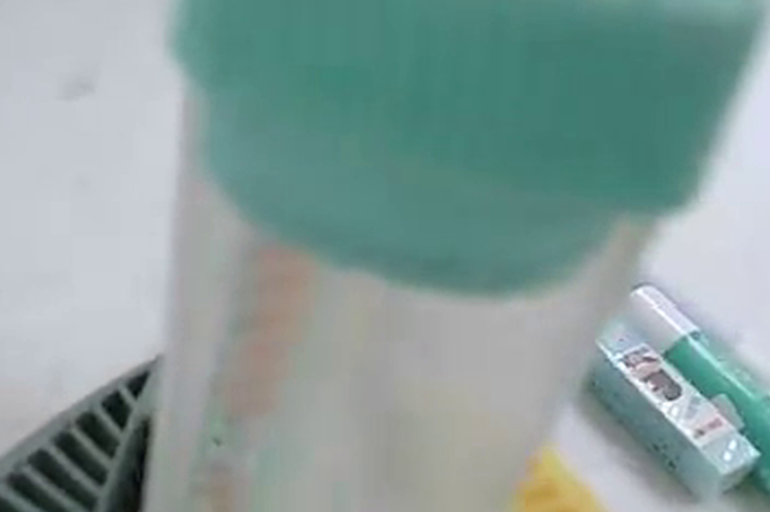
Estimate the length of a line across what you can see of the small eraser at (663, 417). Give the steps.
Physical size ≈ 2.0 cm
Edges: (639, 442), (693, 387)
Apparent size = √((693 - 639)² + (442 - 387)²) = 77 px
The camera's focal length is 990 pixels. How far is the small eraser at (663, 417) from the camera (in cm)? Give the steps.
Distance = focal length × physical size / apparent size = 990 × 2.0 / 77 = 25.7 cm
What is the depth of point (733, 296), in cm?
31.4
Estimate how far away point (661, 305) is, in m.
0.288
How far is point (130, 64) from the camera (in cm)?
39.2
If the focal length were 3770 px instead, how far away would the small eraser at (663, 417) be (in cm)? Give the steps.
Distance = focal length × physical size / apparent size = 3770 × 2.0 / 77 = 97.9 cm
